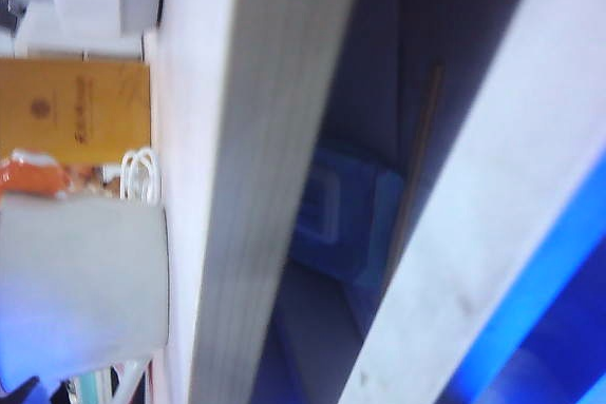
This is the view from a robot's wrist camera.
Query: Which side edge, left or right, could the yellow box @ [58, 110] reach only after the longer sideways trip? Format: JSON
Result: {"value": "right"}
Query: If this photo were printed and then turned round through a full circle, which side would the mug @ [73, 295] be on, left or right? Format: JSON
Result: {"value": "left"}
